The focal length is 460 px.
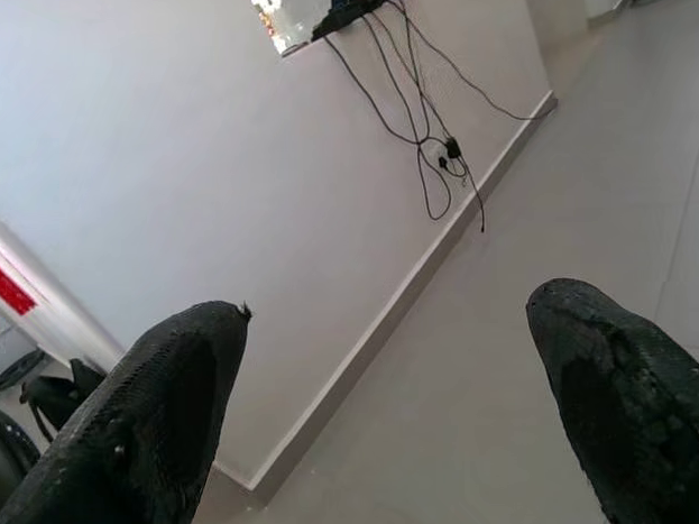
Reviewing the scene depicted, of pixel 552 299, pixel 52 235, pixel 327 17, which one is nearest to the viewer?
pixel 552 299

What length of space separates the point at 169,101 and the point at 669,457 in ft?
3.23

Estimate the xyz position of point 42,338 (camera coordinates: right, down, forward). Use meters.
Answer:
(-0.704, 0.175, 1.043)

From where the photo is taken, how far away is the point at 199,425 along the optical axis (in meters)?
0.08

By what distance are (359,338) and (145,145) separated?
735mm

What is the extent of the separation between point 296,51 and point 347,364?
0.81 meters

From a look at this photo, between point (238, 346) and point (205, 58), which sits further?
point (205, 58)

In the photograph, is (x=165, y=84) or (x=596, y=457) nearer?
(x=596, y=457)

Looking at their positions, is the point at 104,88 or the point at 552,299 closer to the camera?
the point at 552,299

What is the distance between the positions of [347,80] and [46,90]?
0.70 meters

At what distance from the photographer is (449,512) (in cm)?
85.4

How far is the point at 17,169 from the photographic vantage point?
757 millimetres

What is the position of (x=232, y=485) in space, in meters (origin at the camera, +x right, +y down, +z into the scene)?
(-0.280, 0.536, 1.098)

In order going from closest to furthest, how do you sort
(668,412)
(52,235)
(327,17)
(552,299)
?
(668,412) < (552,299) < (52,235) < (327,17)

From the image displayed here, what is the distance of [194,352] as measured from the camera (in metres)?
0.08

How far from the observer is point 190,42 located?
918 millimetres

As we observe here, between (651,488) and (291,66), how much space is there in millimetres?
1152

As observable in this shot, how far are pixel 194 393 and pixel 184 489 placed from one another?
0.01 metres

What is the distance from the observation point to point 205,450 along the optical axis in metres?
0.08

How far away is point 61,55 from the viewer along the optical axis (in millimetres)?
787

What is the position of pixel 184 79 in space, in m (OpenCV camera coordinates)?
(-0.331, -0.368, 0.914)

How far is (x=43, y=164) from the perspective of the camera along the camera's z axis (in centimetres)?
77.8

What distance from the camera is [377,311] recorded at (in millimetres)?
1334
